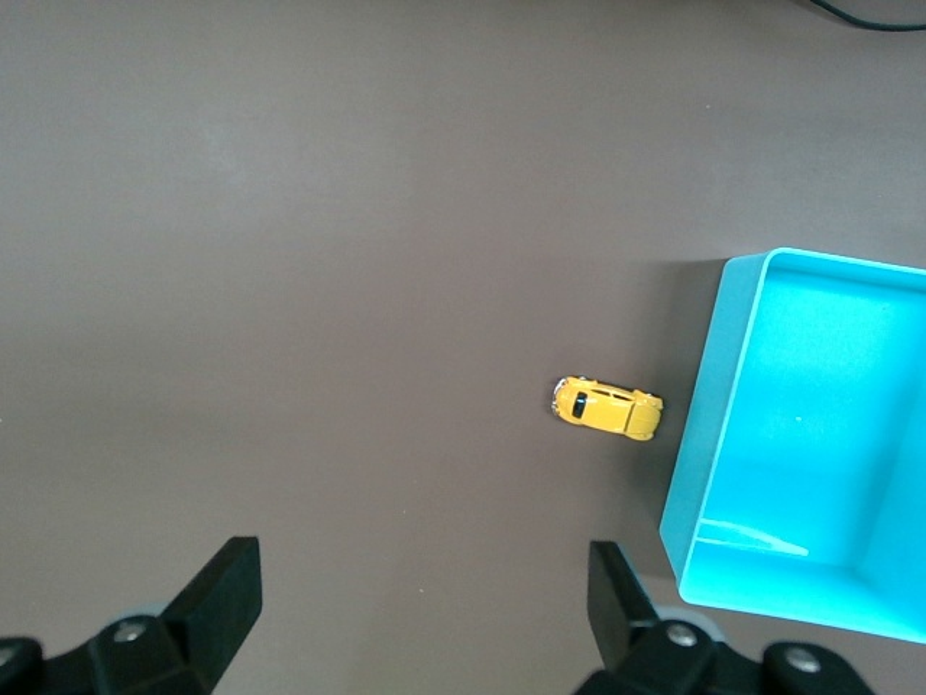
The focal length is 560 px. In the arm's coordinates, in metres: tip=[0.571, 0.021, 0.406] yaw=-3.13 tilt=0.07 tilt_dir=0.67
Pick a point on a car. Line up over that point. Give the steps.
Car: at (606, 407)
Where the gripper would land: (474, 344)
Gap right in the image ≈ 0.129 m
Gap up in the image ≈ -0.058 m
Image right, in the arm's axes = (cos(yaw), sin(yaw)) = (cos(-3.13), sin(-3.13)) = (-1.000, -0.012)
Image up, in the arm's axes = (-sin(yaw), cos(yaw)) = (0.012, -1.000)
Move = gap right × image right + gap up × image up = 0.129 × (-1.000, -0.012) + (-0.058) × (0.012, -1.000) = (-0.130, 0.056) m
Target = tip + move = (0.571, 0.021) + (-0.130, 0.056) = (0.441, 0.077) m
Distance to move = √((-0.130)² + 0.056²) = 0.142 m
Lined up before moving (within 0.02 m)? 0.142 ≥ 0.02, so no
